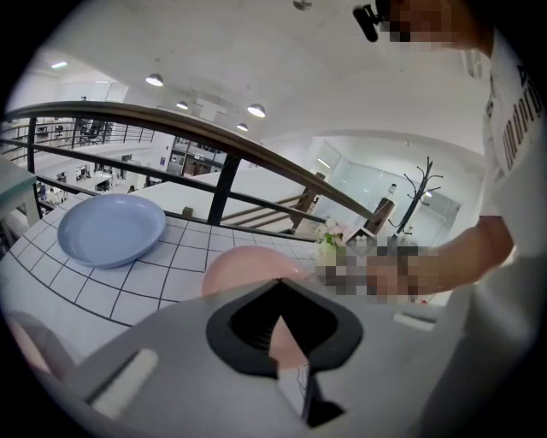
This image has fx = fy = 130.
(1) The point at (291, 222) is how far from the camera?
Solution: Around 2.66 meters
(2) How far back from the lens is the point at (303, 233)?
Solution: Around 2.82 meters
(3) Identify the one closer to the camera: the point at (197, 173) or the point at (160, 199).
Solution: The point at (160, 199)
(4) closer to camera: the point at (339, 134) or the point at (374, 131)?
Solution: The point at (374, 131)
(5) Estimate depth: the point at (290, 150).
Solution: Around 3.82 meters
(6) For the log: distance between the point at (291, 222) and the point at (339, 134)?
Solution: Around 2.05 meters
